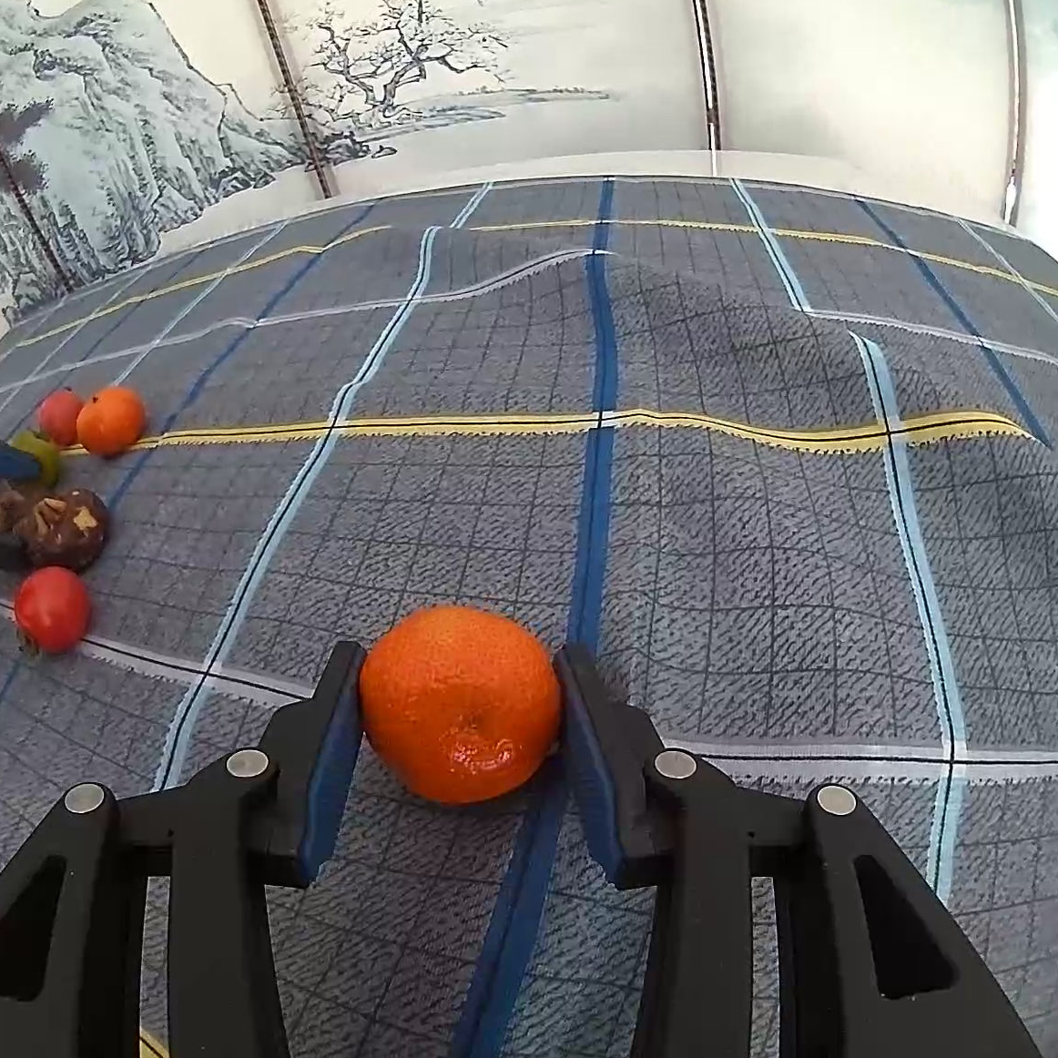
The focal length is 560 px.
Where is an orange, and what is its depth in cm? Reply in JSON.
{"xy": [461, 706], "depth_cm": 9.7}
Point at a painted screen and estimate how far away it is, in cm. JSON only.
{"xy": [364, 56], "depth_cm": 49.8}
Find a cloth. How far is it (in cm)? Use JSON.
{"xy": [728, 486], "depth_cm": 15.0}
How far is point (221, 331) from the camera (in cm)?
32.4
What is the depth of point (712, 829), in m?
0.063
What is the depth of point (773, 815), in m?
0.068
